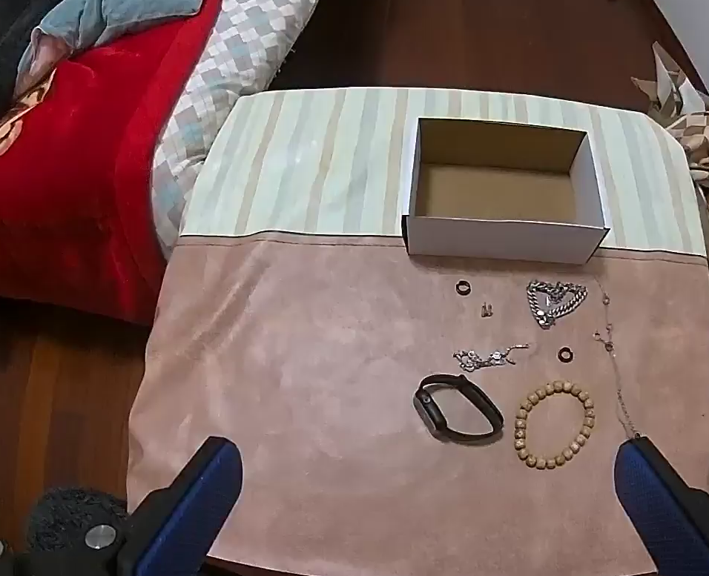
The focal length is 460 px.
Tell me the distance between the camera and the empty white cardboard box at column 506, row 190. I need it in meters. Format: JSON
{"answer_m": 0.447}
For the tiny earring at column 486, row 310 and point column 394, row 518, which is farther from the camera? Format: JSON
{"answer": "tiny earring at column 486, row 310"}
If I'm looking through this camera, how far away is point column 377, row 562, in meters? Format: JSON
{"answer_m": 0.322}
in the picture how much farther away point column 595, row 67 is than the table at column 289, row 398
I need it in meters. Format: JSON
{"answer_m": 0.732}
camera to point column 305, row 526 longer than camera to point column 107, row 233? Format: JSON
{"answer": false}
